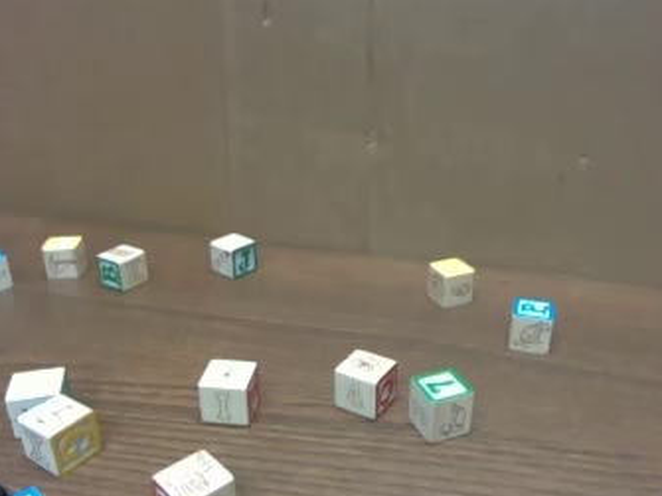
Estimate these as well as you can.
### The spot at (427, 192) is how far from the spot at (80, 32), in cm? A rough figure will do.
Approximately 38 centimeters.

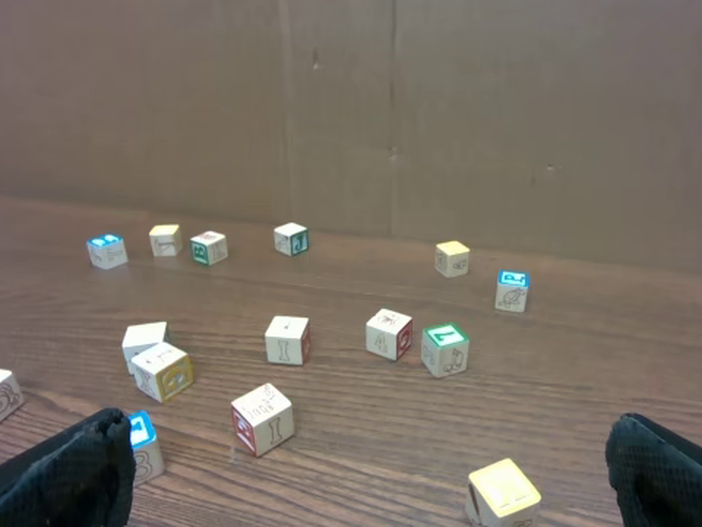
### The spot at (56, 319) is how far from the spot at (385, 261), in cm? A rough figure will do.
Approximately 35 centimeters.

